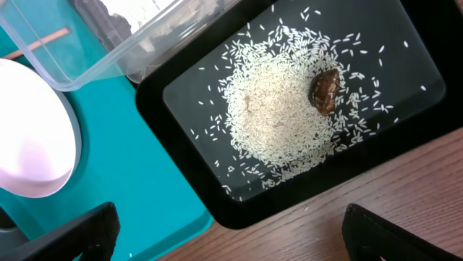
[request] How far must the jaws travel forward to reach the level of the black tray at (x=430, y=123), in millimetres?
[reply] 127 millimetres
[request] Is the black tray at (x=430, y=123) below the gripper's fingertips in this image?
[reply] No
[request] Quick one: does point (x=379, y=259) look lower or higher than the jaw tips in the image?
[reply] Lower
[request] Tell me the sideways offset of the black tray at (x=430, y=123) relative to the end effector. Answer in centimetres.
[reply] Right by 18.4 centimetres
